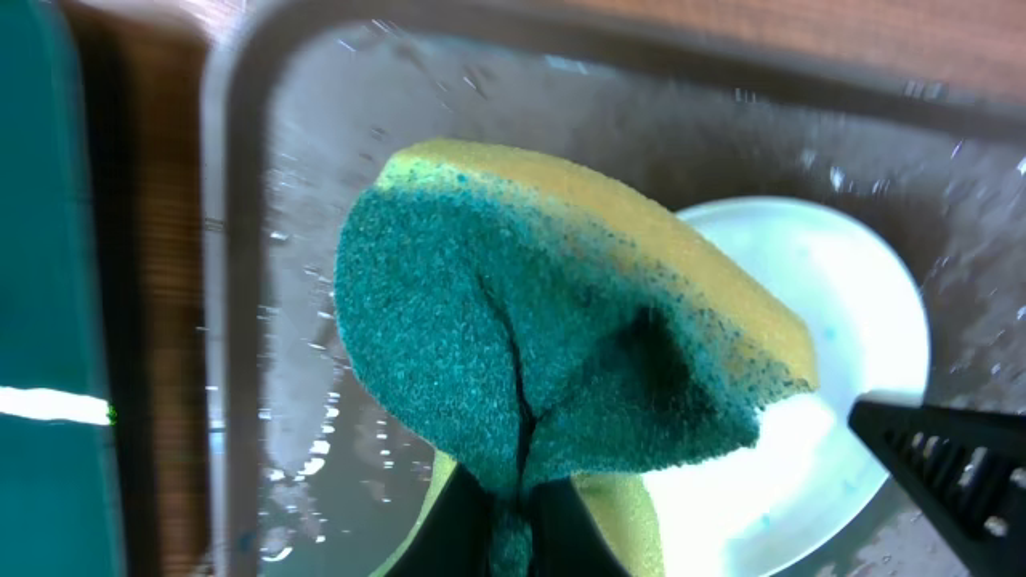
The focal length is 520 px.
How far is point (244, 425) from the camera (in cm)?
20.4
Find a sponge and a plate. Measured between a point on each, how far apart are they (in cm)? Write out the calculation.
Sponge: at (565, 338), depth ≈ 7.2 cm
Plate: at (754, 505), depth ≈ 26.0 cm
Offset in the image plane ≈ 15.3 cm
Depth offset = 26.0 − 7.2 = 18.8 cm
Straight-line distance = √(offset in the image plane² + depth offset²) = √(15.3² + 18.8²) = 24.2 cm
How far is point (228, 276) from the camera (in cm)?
17.9
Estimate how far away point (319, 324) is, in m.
0.196
